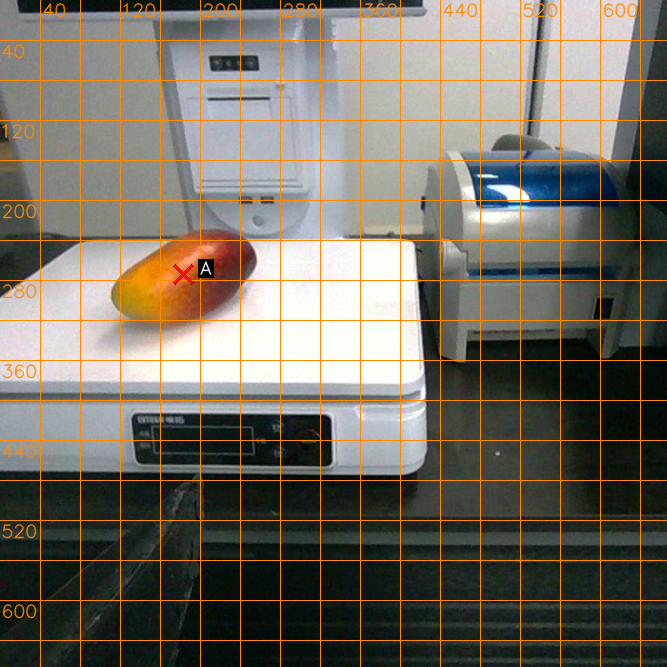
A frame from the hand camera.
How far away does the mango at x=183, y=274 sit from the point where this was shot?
~42.2 centimetres
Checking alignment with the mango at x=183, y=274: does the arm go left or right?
left
